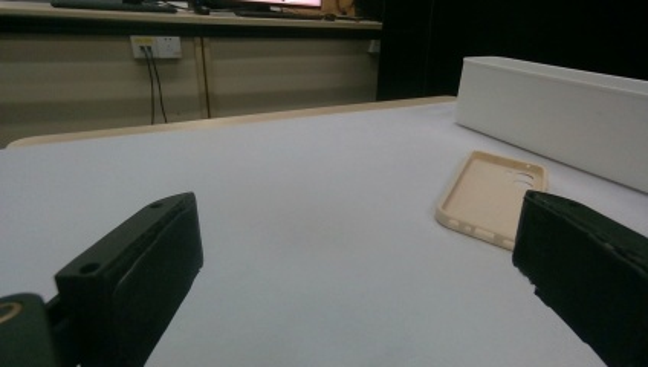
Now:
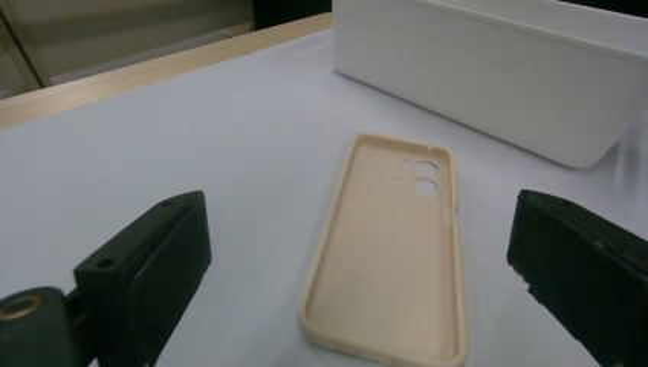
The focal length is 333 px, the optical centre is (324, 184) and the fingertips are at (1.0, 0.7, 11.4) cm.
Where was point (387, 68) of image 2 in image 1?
[499, 119]
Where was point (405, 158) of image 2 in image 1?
[508, 170]
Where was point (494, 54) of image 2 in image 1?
[582, 107]
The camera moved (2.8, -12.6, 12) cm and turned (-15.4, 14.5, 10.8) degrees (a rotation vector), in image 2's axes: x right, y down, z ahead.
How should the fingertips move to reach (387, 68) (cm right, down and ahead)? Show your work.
Same point in image 1: (499, 119)
Lens distortion: small
Corrected for the turn = (499, 119) rotated by (15.4, -14.5, -10.8) degrees = (391, 4)
Shift in y = 4 - 68 = -64 px
Pixels from centre = 4 - 184 = -180 px
Depth = (focal length * move down - pixels from centre * move ahead) / shift = (333 * (-12.6) - (-180) * 12) / (-64) = (-4195.8 - (-2160)) / (-64) = -2035.8 / (-64) = 31.8 cm
Right of the camera = (x - centre x) * depth / focal length = (387 - 324) * 31.8 / 333 = 6.0 cm
Down from the camera = (y - centre y) * depth / focal length = (68 - 184) * 31.8 / 333 = -11.1 cm
From the fingertips = (right, down, depth) - fingertips = (6.0, -11.1, 31.8) - (1.0, 0.7, 11.4) = (5.0, -11.8, 20.4) cm
Is that point where the fingertips would close? no
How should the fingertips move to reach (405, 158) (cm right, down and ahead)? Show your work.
Same point in image 1: (508, 170)
Lens distortion: small
Corrected for the turn = (508, 170) rotated by (15.4, -14.5, -10.8) degrees = (403, 57)
Shift in y = 57 - 158 = -101 px
Pixels from centre = 57 - 184 = -127 px
Depth = (focal length * move down - pixels from centre * move ahead) / shift = (333 * (-12.6) - (-127) * 12) / (-101) = (-4195.8 - (-1524)) / (-101) = -2671.8 / (-101) = 26.5 cm
Right of the camera = (x - centre x) * depth / focal length = (405 - 324) * 26.5 / 333 = 6.4 cm
Down from the camera = (y - centre y) * depth / focal length = (158 - 184) * 26.5 / 333 = -2.1 cm
From the fingertips = (right, down, depth) - fingertips = (6.4, -2.1, 26.5) - (1.0, 0.7, 11.4) = (5.4, -2.8, 15.1) cm
Is that point where the fingertips would close? no
